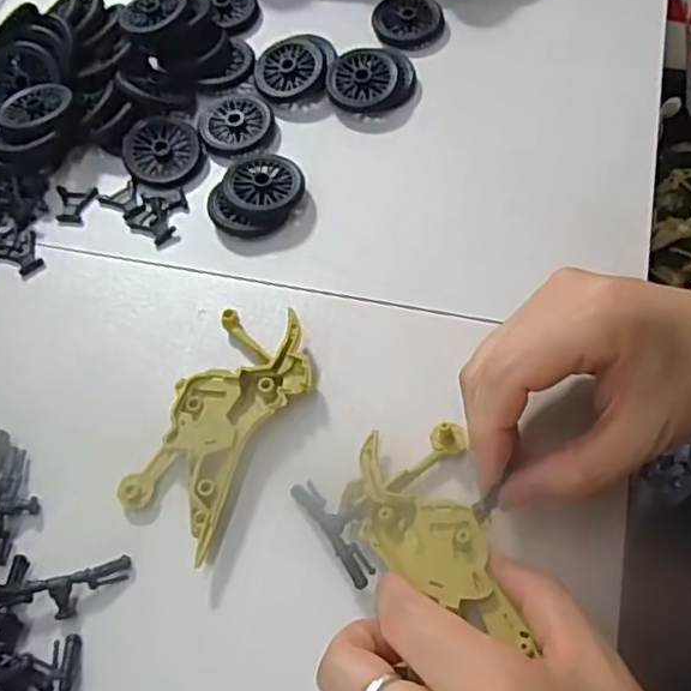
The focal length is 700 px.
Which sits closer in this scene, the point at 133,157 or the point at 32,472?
the point at 32,472

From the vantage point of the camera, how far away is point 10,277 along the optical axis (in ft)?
1.10

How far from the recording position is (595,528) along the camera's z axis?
25.7cm

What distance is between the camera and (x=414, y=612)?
7.86 inches

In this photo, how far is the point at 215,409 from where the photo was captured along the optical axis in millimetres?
286

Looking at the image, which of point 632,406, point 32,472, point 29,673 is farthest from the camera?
point 32,472

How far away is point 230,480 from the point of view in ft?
0.89

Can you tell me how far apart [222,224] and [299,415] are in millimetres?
101

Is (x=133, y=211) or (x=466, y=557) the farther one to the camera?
(x=133, y=211)

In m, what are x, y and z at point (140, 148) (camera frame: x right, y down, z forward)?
(-0.101, -0.097, 0.357)

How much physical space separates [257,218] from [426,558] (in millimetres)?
174

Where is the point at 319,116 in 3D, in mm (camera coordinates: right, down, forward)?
(-13, -117, 371)

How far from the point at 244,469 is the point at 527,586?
11.8 cm

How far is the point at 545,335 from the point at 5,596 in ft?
0.70

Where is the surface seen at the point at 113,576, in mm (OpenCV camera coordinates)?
(-88, 88, 263)

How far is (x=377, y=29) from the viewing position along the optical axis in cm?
39.3

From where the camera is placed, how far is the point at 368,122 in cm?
36.8

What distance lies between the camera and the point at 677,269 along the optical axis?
2.915 ft

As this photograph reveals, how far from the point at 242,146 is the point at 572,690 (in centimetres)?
28.2

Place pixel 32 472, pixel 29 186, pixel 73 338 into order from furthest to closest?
pixel 29 186 > pixel 73 338 > pixel 32 472

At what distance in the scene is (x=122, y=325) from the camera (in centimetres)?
32.4

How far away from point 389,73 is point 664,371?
0.22m

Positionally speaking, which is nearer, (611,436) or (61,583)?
(611,436)
